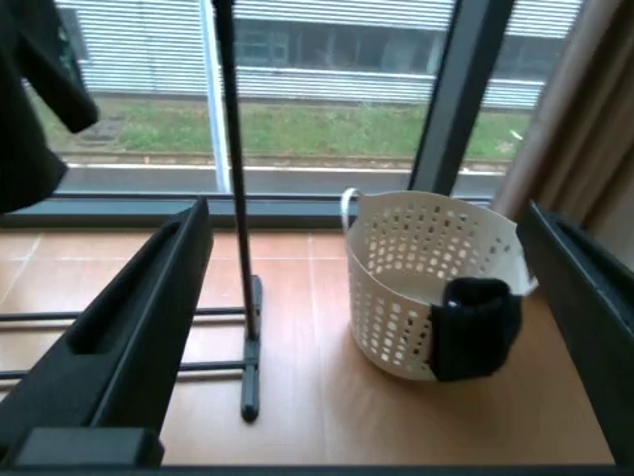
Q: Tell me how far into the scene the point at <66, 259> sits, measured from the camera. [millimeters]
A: 1385 millimeters
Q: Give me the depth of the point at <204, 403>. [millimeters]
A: 1044 millimeters
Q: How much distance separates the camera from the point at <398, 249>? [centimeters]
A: 119.6 centimeters
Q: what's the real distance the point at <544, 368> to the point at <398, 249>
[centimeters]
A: 51.0 centimeters
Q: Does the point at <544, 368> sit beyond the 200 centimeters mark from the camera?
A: no
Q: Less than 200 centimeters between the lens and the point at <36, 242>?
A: yes
